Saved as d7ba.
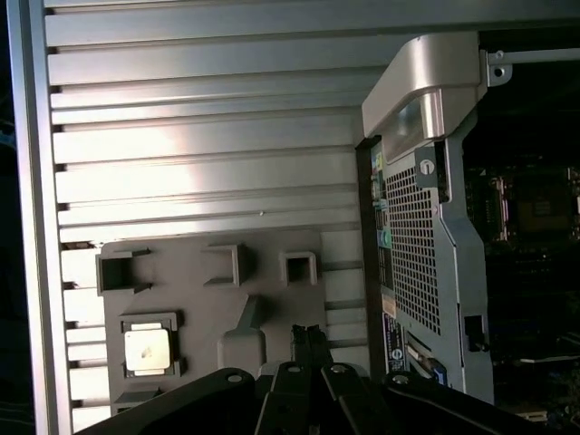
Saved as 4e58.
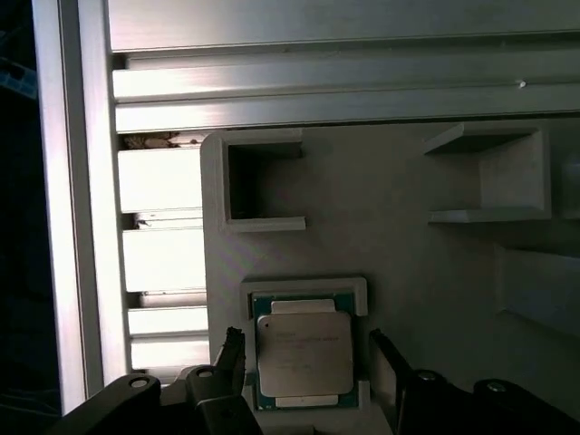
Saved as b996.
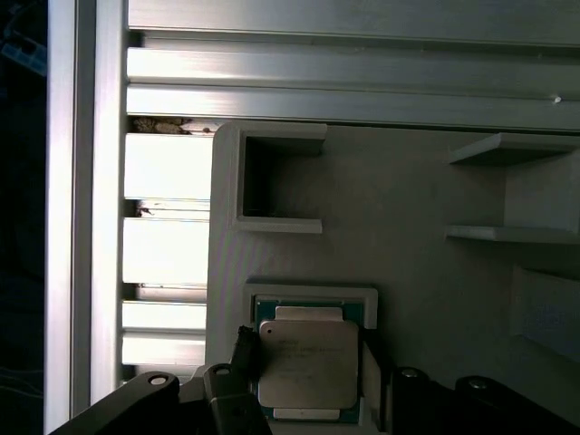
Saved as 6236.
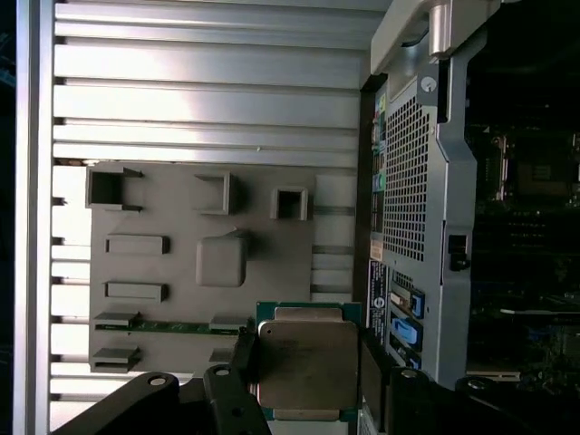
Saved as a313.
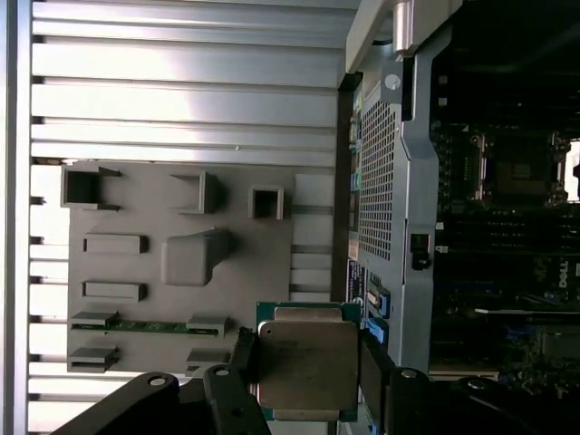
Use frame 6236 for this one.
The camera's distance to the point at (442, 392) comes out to 106 mm.
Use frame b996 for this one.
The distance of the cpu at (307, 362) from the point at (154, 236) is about 91 mm.
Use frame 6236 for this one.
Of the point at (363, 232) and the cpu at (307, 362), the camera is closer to the cpu at (307, 362).
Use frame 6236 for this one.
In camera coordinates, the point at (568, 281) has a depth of 353 mm.
